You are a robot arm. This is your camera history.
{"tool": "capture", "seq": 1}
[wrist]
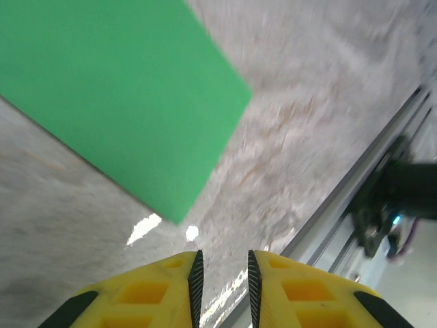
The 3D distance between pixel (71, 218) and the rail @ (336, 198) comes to 22.0 cm.
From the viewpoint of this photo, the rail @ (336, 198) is 24.8 cm away.
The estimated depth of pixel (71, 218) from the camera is 10.2 cm.
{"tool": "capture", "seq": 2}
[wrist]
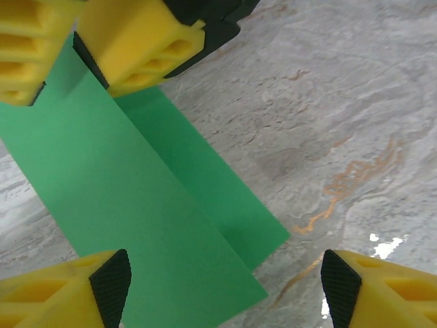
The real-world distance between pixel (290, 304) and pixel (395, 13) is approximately 18.2 cm.
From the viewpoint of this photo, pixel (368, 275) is 7.0 cm away.
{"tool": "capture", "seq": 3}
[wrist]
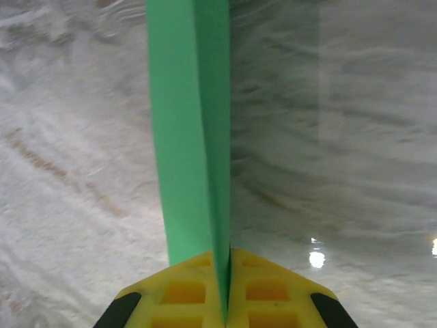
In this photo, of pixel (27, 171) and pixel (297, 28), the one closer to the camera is pixel (297, 28).
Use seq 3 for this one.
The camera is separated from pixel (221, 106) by 11.0 cm.
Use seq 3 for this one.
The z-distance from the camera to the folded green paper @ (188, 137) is 12.1 cm.
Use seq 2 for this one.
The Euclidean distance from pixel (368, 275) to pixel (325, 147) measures 9.1 cm.
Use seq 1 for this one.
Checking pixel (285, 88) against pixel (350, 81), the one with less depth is pixel (285, 88).
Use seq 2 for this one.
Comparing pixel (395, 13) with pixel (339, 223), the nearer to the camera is pixel (339, 223).
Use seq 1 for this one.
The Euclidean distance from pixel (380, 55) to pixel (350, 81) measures 10.6 cm.
